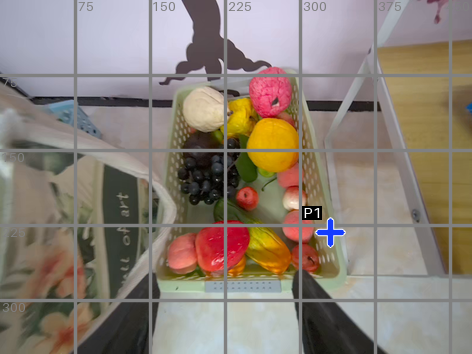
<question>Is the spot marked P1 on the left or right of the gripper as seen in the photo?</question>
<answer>right</answer>
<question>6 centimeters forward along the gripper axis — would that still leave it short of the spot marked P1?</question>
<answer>yes</answer>
